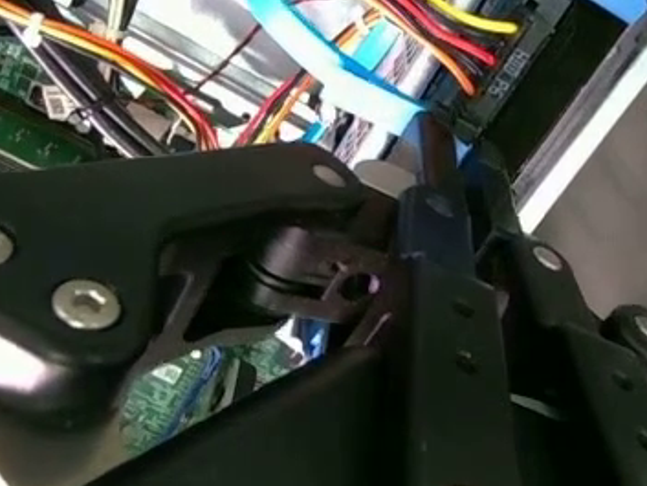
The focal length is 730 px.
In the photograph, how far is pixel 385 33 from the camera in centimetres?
21.6

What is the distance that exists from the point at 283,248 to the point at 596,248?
177 mm

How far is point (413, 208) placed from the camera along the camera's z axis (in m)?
0.113

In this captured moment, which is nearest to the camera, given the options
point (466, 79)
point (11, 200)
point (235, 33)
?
point (11, 200)

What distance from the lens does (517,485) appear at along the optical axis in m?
0.070

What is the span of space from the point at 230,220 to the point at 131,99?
0.212 m

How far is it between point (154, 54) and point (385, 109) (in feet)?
0.609

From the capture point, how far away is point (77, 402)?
72 mm

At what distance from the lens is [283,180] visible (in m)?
0.105

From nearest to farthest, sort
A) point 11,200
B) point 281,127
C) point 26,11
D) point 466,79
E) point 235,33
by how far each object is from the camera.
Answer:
point 11,200, point 466,79, point 26,11, point 281,127, point 235,33

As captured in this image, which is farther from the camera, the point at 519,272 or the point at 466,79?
the point at 466,79

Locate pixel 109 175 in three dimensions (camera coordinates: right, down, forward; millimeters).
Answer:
(-26, -8, 91)

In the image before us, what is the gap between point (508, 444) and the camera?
0.074 meters

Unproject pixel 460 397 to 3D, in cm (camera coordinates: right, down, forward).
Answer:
(1.5, 1.7, 7.8)

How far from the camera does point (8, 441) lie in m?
0.071

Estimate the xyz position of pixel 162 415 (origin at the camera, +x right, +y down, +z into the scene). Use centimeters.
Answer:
(-8.2, 8.8, 38.5)

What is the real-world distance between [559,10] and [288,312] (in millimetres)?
83

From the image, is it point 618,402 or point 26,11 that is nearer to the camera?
point 618,402

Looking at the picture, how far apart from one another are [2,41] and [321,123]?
0.142 metres

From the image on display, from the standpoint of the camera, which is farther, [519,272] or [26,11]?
[26,11]

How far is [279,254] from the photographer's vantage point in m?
0.107

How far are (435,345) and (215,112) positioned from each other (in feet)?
0.813

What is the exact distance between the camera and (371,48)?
8.78 inches
